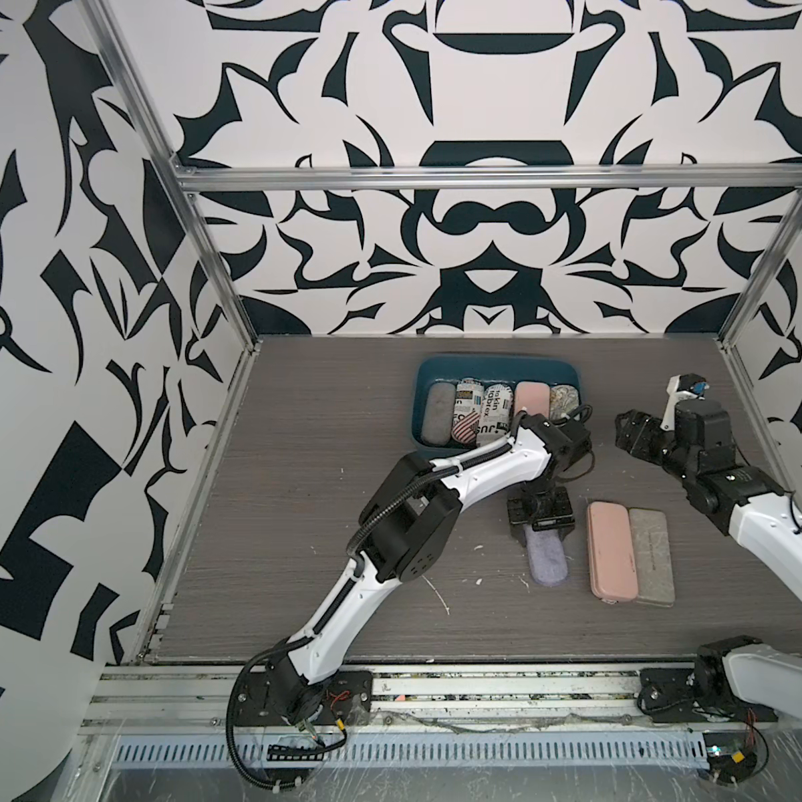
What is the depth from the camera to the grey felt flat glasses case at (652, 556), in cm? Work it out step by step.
True size ≈ 16.4 cm
Edges: (647, 507), (657, 606)
Apparent size = sqrt((657 - 647)^2 + (606 - 507)^2) = 100 px
Focal length ≈ 510 px
Depth = focal length * true size / apparent size = 510 * 16.4 / 100 = 83.6 cm
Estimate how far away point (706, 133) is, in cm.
90.1
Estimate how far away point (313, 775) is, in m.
0.696
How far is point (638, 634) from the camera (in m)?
0.819
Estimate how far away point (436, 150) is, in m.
0.928
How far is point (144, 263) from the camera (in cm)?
88.8
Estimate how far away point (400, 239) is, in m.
1.074
